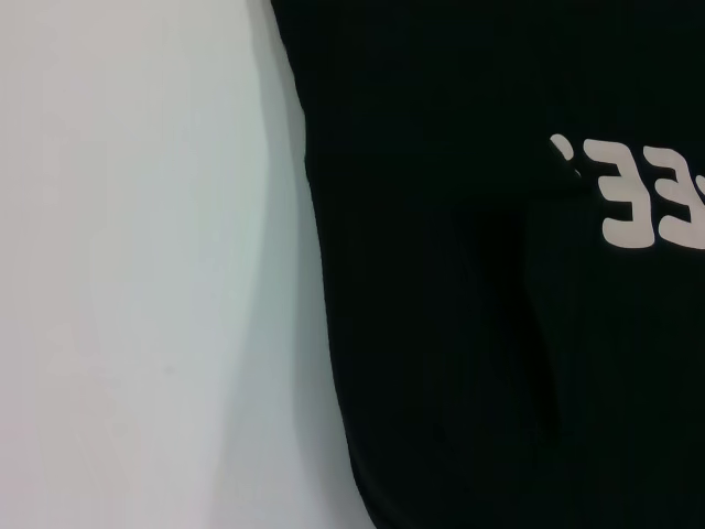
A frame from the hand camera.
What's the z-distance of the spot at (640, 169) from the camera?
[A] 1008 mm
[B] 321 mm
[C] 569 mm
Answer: B
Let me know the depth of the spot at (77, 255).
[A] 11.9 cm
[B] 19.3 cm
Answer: B
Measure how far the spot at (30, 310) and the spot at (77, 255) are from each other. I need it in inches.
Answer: 0.8 in
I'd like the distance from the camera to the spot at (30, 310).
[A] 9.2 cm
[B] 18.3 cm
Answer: B
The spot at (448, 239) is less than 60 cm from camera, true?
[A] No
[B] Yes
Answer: B
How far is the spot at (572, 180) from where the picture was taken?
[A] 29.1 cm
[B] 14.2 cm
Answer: A
